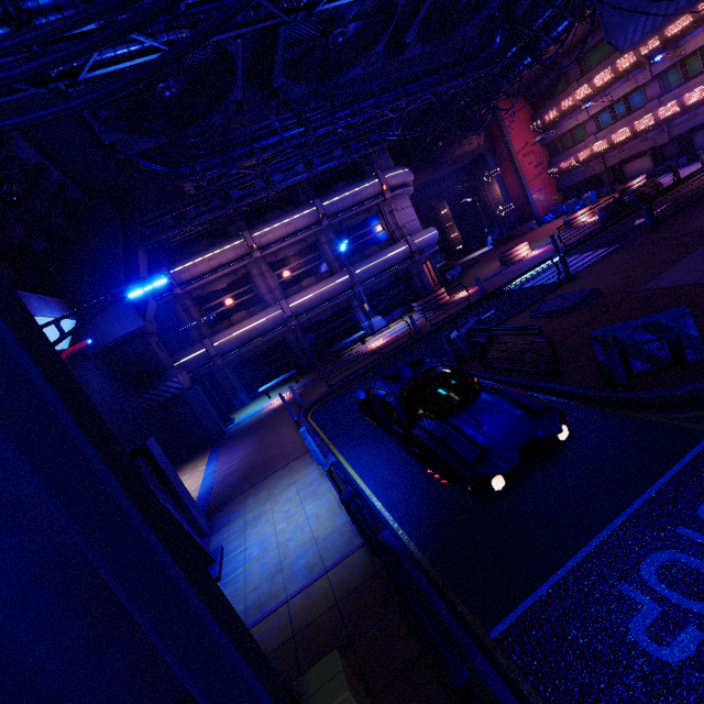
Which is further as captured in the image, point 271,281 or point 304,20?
point 271,281

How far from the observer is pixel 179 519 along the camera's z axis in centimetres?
701

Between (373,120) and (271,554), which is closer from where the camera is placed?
(271,554)

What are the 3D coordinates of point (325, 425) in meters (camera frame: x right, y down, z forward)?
(-0.96, 2.62, 12.59)

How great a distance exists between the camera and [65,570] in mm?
4039

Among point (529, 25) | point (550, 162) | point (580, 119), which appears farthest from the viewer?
point (550, 162)

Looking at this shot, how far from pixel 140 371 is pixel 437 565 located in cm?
1679

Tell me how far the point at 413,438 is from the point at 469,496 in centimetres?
132

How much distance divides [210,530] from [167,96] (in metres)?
12.7

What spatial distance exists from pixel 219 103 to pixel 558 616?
16466 mm

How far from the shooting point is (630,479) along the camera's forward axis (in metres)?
4.83

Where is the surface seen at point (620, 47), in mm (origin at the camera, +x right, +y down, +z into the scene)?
(12332, -13947, 16141)

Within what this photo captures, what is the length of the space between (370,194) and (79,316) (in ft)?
58.5

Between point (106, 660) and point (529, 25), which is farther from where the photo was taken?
point (529, 25)

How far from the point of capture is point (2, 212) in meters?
12.1

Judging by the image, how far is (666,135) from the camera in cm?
2700

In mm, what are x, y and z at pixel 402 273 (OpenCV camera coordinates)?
(3590, -5642, 25250)

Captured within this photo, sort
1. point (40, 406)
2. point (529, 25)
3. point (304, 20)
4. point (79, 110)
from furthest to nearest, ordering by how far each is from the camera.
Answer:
point (529, 25), point (304, 20), point (79, 110), point (40, 406)

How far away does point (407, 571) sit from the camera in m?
4.93

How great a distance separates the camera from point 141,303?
17.2m

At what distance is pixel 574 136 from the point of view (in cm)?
3331

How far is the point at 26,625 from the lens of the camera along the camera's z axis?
3564mm

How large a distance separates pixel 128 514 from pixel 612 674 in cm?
433
